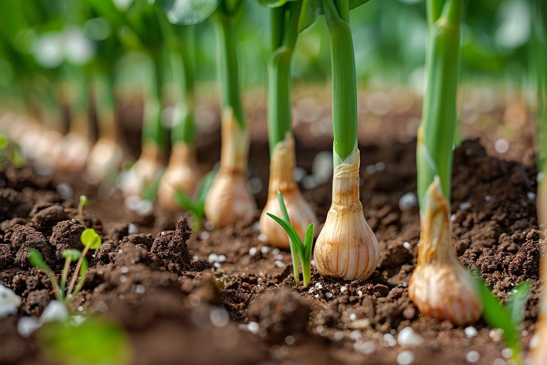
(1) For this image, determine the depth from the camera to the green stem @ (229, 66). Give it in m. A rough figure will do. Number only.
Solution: 0.59
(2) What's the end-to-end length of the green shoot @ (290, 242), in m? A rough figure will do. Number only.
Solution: 0.06
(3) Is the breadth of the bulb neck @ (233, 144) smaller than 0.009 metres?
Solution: no
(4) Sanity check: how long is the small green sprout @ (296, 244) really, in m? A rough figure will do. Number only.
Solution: 0.06
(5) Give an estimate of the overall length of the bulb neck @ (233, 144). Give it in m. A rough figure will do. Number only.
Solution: 0.05
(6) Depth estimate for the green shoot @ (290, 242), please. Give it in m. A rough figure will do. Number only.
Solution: 0.47
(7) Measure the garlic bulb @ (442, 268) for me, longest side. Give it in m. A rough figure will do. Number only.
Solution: 0.08
